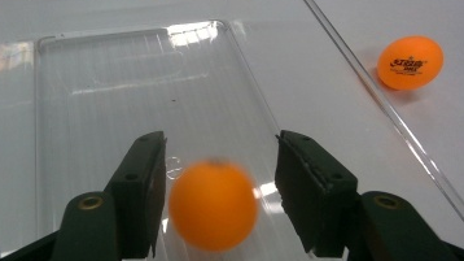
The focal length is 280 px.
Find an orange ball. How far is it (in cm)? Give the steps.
Location: (411, 59)
Edges: (410, 37), (410, 88)
Size in pixels = 88 - 37 = 51 px
Real size ~ 3.8 cm
Depth = focal length * real size / size in pixels = 280 * 3.8 / 51 = 20.9 cm
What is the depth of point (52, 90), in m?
0.19
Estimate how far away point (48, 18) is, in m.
0.23
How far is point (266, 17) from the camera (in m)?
0.26
